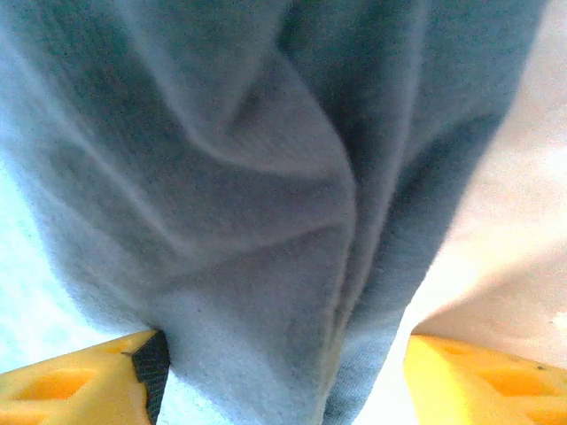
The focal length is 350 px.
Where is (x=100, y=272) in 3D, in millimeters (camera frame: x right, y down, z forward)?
(-46, 14, 86)

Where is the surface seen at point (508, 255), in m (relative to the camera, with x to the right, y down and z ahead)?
(0.046, 0.008, 0.071)

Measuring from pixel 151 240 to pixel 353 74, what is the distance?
0.183 feet

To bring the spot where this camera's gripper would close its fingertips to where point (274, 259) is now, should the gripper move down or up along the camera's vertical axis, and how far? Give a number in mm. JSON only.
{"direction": "up", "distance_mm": 26}

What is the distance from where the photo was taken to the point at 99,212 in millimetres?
79

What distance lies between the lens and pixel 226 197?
0.073 metres

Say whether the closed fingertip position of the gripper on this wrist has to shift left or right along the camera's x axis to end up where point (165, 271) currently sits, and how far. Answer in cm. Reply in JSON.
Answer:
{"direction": "left", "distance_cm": 2.9}

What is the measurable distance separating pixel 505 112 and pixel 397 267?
0.122ft

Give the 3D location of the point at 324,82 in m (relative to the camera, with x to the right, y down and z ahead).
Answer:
(0.008, -0.025, 0.066)

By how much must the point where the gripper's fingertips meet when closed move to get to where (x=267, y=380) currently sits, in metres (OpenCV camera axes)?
(-0.005, 0.007, -0.003)

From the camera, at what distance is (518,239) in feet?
0.226

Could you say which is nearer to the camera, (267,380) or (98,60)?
(98,60)

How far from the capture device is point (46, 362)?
73 millimetres

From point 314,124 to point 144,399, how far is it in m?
0.073

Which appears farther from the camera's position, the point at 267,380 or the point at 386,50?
the point at 267,380

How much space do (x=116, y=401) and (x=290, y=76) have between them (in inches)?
2.81

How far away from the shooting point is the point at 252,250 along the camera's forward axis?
0.077m

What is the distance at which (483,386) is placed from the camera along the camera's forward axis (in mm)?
63

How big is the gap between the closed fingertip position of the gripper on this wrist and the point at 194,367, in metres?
0.025

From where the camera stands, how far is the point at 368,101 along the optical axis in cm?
6.5

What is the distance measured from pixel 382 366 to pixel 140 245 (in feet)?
0.226

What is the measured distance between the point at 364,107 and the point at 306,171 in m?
0.016

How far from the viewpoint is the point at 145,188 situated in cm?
7.3

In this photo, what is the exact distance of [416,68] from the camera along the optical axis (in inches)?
2.40
